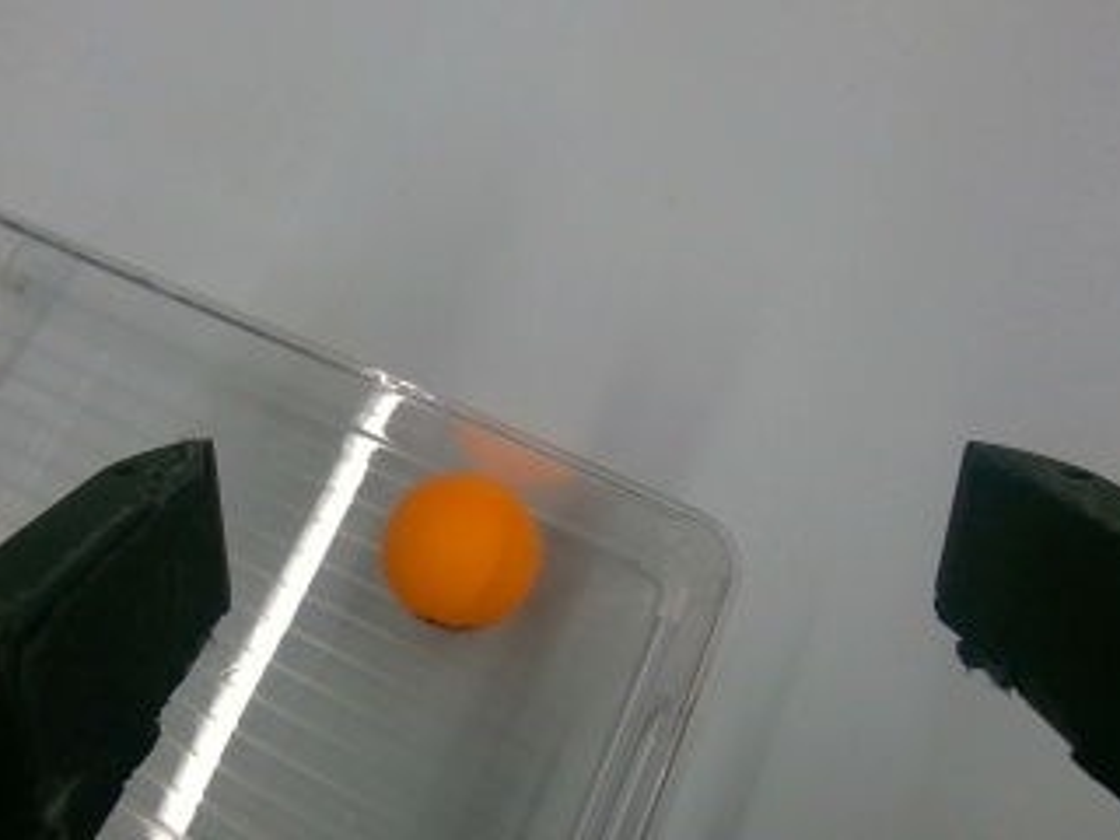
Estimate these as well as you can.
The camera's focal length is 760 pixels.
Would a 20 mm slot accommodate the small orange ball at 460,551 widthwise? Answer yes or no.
no
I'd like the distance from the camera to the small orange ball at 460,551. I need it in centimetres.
18.3 cm
